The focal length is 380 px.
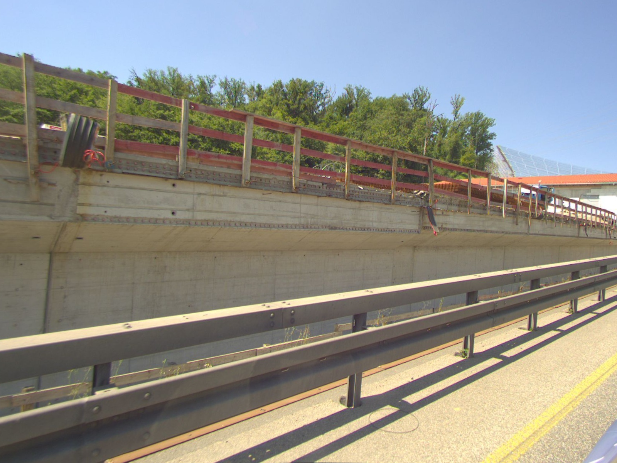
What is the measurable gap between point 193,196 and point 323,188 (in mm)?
3490

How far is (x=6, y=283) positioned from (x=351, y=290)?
845 cm

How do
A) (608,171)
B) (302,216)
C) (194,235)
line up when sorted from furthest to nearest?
(608,171)
(302,216)
(194,235)

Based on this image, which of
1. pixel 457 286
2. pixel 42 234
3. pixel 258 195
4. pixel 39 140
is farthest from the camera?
pixel 457 286

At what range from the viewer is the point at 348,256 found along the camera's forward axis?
1185 cm

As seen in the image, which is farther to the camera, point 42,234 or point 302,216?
point 302,216

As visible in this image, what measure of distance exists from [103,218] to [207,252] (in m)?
2.64

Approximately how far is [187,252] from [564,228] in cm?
2326

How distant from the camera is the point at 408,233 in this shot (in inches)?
488

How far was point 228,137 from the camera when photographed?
8.03 metres

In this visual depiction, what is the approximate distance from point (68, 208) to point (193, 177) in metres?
2.14

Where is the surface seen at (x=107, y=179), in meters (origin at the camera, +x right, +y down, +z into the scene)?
(-3.39, -0.85, 6.59)

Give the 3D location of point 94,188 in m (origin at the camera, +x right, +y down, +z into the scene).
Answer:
(-3.55, -0.69, 6.49)

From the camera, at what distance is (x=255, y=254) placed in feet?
31.9

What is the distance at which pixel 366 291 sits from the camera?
1249cm

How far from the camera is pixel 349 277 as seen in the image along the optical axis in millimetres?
11973

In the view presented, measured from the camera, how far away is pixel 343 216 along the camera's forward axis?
10278 mm

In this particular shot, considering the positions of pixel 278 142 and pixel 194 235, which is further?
pixel 278 142

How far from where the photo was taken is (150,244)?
787cm

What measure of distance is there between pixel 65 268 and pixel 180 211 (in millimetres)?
2224

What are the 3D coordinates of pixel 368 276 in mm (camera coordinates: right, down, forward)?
(2001, 1419, 12542)

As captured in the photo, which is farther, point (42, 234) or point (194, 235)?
point (194, 235)

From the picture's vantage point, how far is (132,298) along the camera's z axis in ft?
25.9
